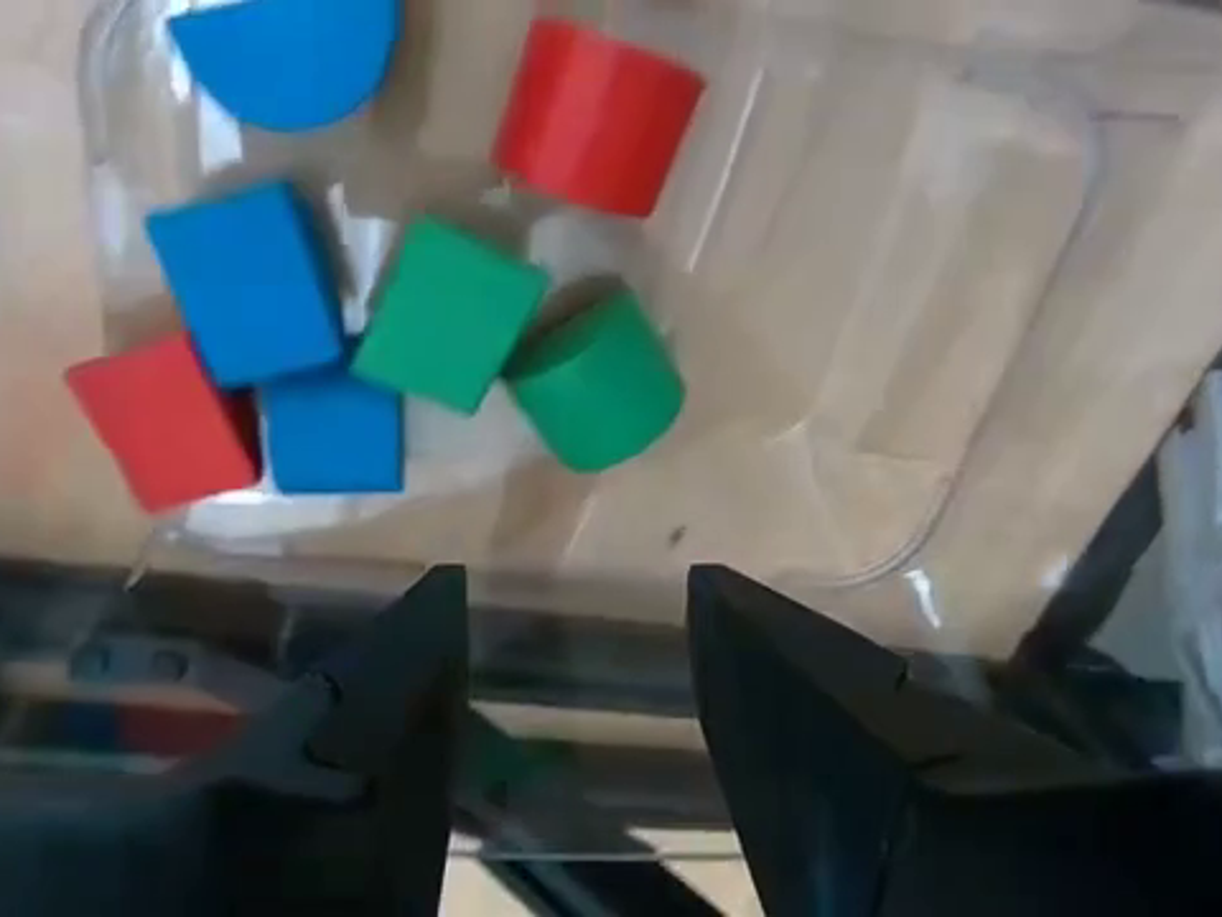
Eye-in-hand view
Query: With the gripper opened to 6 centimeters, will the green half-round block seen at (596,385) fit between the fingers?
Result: Yes
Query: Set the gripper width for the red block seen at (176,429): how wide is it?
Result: 3.1 centimeters
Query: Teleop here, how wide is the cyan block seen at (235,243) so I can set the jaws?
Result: 3.1 centimeters
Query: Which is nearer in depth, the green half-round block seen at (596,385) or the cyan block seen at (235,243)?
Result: The cyan block
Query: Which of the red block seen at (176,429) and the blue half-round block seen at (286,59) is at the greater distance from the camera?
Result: The red block
